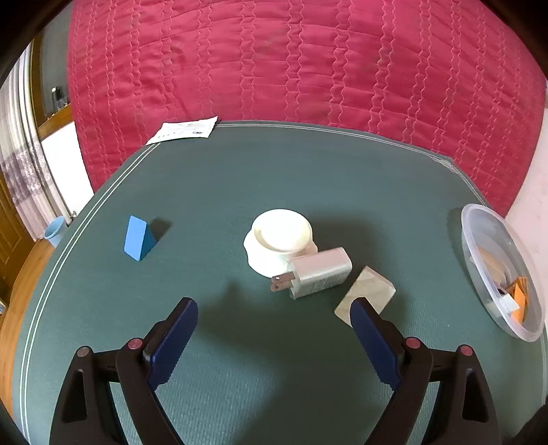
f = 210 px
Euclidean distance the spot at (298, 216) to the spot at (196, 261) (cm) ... 9.7
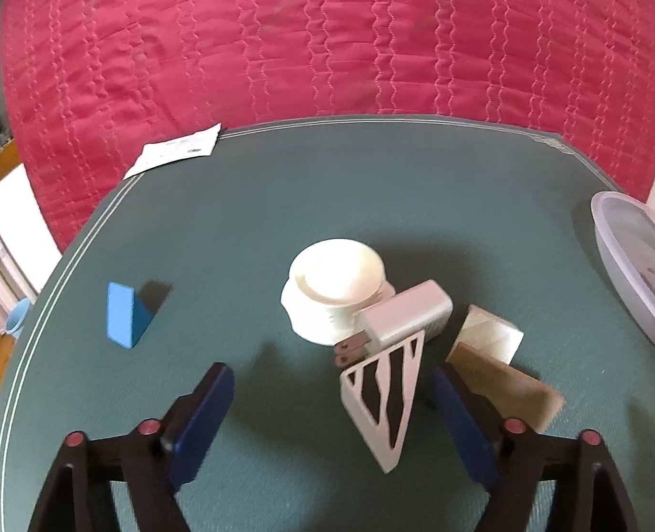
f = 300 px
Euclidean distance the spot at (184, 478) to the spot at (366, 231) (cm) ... 18.7
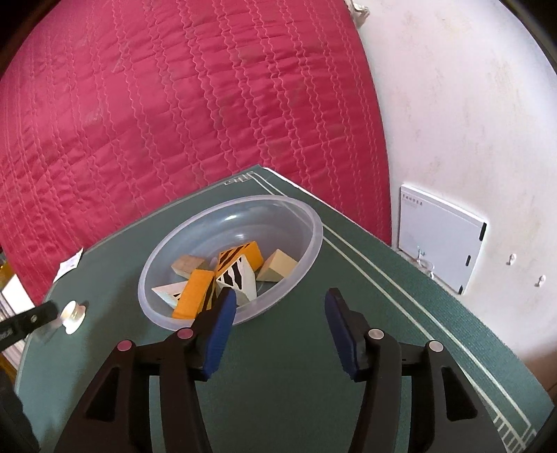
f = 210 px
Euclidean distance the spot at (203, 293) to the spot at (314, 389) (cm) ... 12.1
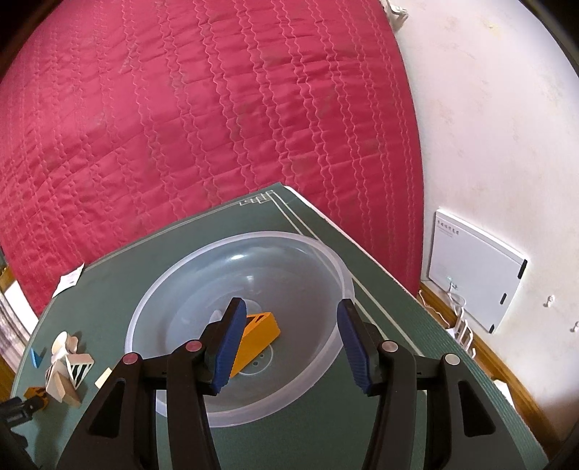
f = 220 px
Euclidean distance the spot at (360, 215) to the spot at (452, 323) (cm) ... 61.9
